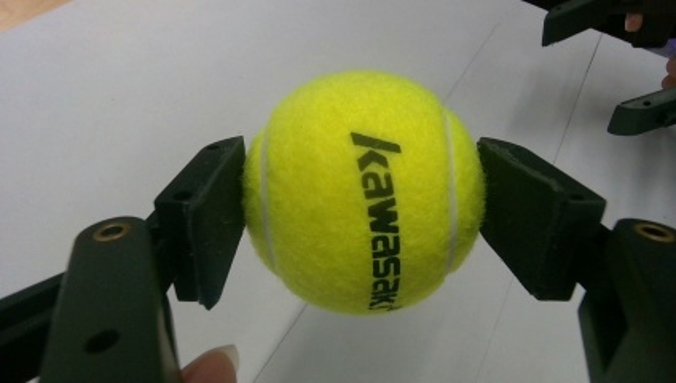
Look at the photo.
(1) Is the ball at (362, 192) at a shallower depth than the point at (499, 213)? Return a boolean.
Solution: true
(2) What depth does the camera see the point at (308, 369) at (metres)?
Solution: approximately 0.166 metres
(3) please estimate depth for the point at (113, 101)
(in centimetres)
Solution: approximately 23.3 centimetres
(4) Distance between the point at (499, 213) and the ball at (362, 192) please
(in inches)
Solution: approximately 1.9 inches
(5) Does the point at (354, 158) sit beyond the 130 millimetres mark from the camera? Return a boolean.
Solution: false
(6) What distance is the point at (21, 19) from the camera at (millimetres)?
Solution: approximately 298 millimetres
